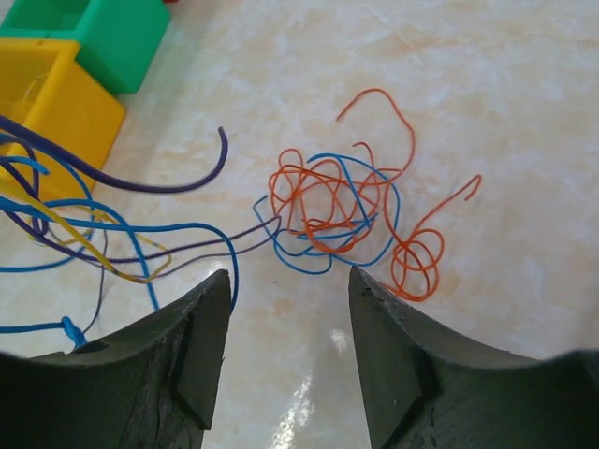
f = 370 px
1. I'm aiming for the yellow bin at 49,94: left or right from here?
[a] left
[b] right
a
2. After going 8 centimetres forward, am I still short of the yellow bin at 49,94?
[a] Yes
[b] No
a
